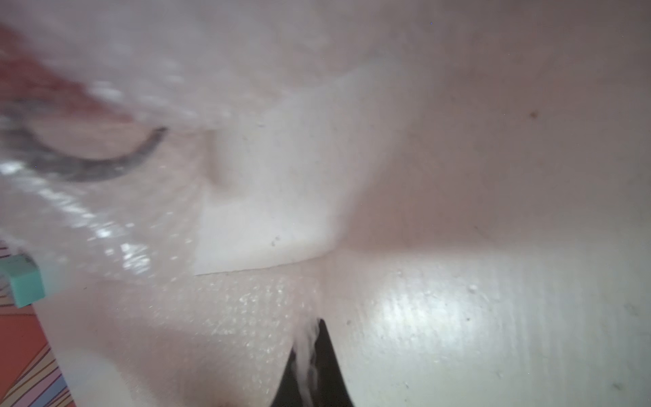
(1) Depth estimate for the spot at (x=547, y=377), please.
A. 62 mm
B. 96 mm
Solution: B
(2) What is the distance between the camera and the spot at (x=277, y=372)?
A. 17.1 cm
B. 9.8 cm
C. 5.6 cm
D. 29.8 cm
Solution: A
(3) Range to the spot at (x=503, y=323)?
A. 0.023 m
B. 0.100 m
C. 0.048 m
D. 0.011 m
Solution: B
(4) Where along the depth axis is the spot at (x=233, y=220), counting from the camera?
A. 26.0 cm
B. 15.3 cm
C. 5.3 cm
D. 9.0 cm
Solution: B
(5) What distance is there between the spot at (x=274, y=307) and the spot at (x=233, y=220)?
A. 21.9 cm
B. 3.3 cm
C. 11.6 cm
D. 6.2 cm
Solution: D
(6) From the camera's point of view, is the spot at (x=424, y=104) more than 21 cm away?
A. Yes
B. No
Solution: B
